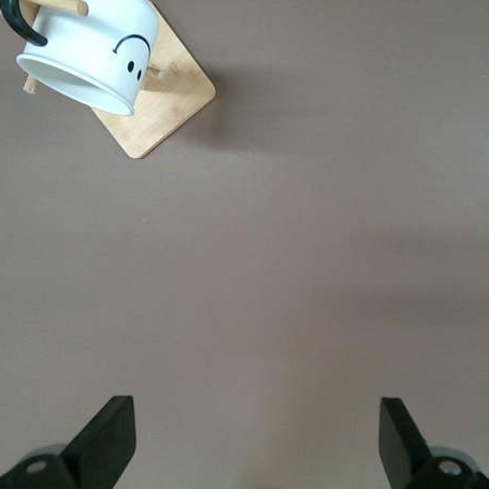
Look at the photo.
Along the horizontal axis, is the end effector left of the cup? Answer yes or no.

no

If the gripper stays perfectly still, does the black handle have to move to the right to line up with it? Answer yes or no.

yes

